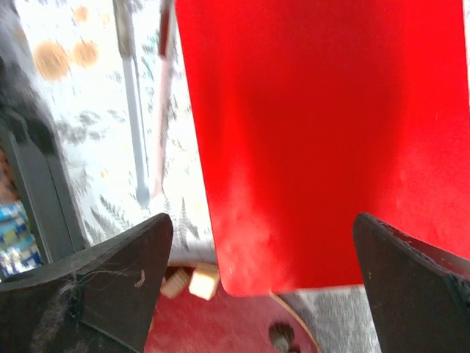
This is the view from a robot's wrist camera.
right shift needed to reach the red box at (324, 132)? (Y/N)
Y.
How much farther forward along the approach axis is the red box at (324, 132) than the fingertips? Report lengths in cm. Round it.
10 centimetres or so.
